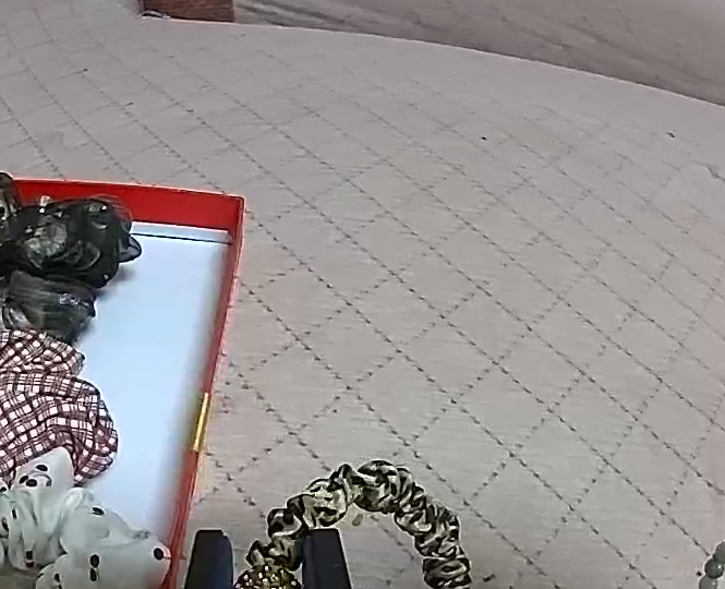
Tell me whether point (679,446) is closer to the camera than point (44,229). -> Nope.
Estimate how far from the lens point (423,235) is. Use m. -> 0.368 meters.
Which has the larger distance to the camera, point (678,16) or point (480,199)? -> Point (678,16).
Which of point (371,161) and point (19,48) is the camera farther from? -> Point (19,48).
